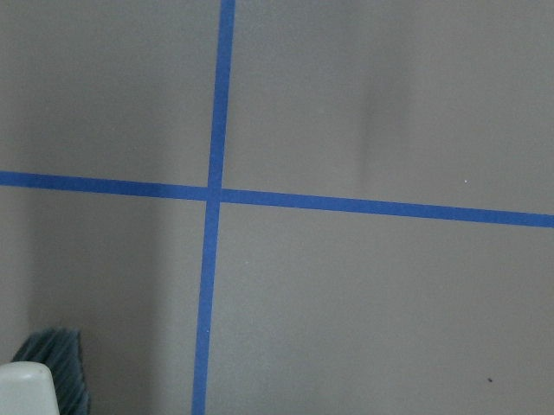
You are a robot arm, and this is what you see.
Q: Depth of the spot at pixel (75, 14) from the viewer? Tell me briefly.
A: From where the picture was taken, the spot at pixel (75, 14) is about 27.0 cm away.
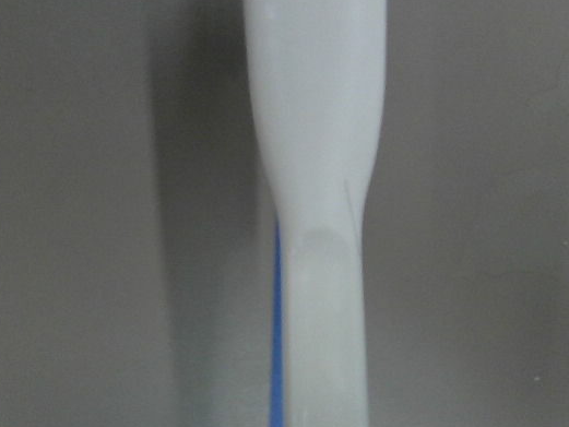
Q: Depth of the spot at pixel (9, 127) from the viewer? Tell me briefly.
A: From where the picture was taken, the spot at pixel (9, 127) is about 25.5 cm away.
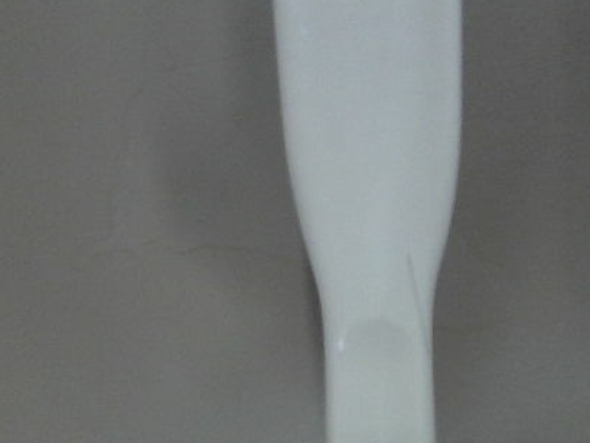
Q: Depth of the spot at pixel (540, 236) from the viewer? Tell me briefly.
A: From where the picture was taken, the spot at pixel (540, 236) is about 24.7 cm away.
